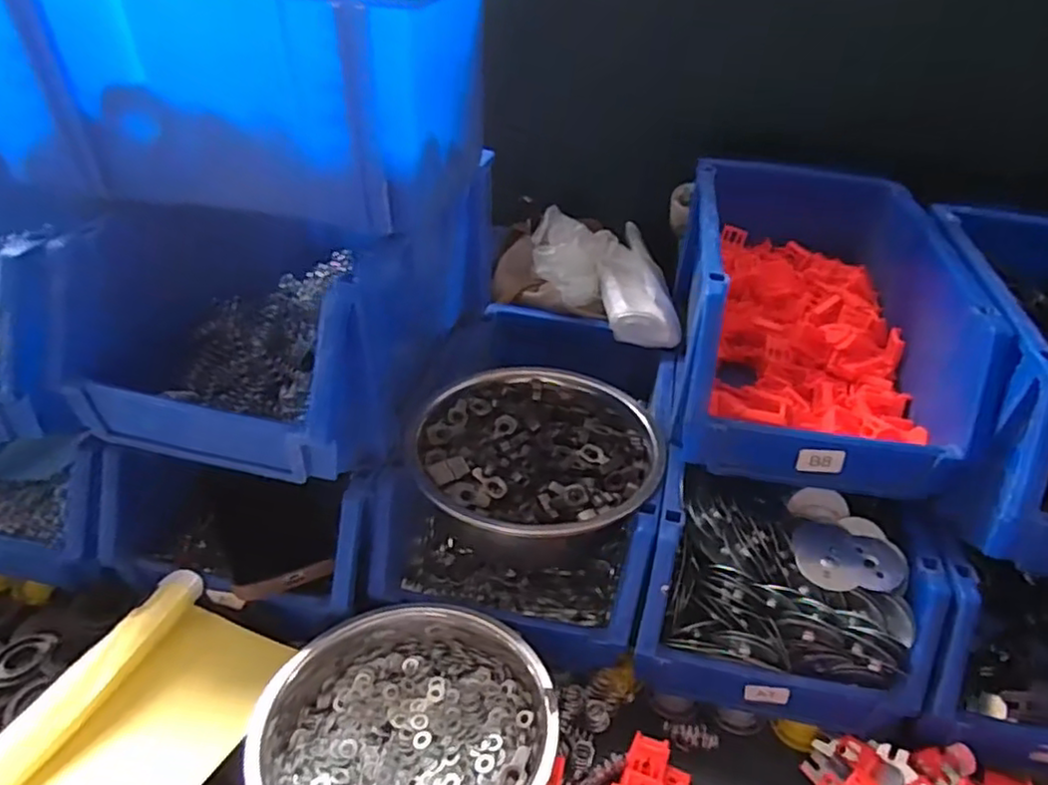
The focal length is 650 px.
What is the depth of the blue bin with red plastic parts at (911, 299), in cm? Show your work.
Endpoints: (848, 174), (850, 494)
Physical size ≈ 27.4 cm
Apparent size = √((850 − 848)² + (494 − 174)²) = 320 px
Distance = focal length × physical size / apparent size = 650 × 27.4 / 320 = 55.7 cm
